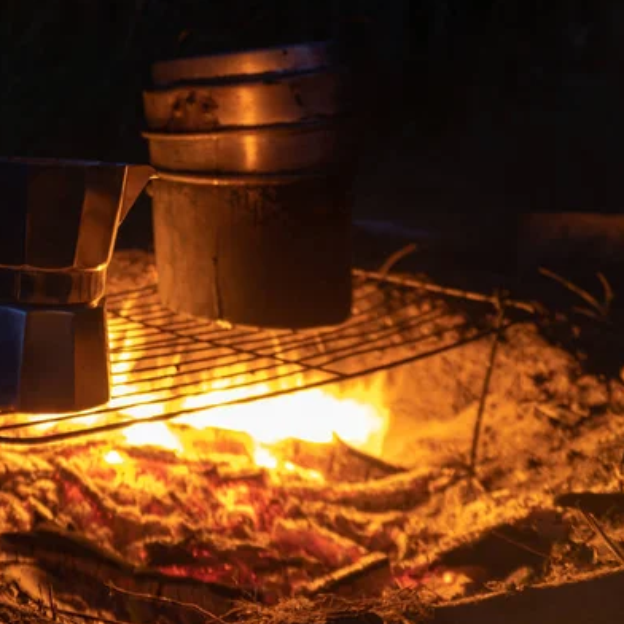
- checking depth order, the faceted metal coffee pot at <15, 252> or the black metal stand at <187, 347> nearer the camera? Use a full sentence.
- Weighing the faceted metal coffee pot at <15, 252> against the black metal stand at <187, 347> for camera distance, the nearer is the faceted metal coffee pot.
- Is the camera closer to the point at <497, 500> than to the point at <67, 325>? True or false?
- False
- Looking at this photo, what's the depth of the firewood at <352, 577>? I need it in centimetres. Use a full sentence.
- The camera sees the firewood at <352, 577> at a depth of 61.5 centimetres.
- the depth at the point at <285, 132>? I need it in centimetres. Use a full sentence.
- From the lens, the point at <285, 132> is about 60.2 centimetres away.
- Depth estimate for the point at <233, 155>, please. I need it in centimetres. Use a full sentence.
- The camera sees the point at <233, 155> at a depth of 61.3 centimetres.
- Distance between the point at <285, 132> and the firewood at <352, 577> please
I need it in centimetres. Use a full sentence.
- distance from the point at <285, 132> to the firewood at <352, 577> is roughly 24.7 centimetres
